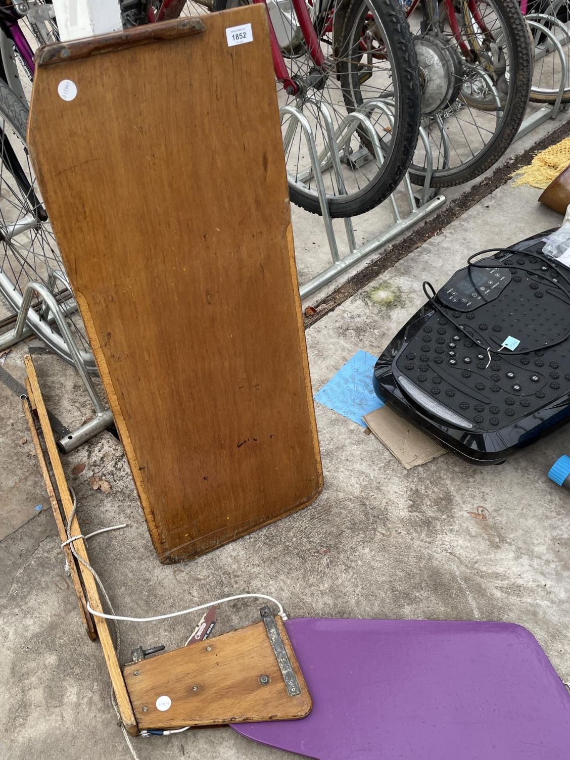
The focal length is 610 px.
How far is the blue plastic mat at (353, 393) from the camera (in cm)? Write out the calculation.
Edge pixels: (374, 355), (330, 409)
True size ≈ 24.9 cm
Size in pixels = sqrt((374 - 330)^2 + (409 - 355)^2) = 70 px
Depth = focal length * true size / size in pixels = 610 * 24.9 / 70 = 217.0 cm
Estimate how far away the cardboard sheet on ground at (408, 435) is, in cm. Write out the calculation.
Edge pixels: (370, 412), (428, 461)
True size ≈ 25.2 cm
Size in pixels = sqrt((428 - 370)^2 + (461 - 412)^2) = 76 px
Depth = focal length * true size / size in pixels = 610 * 25.2 / 76 = 202.3 cm
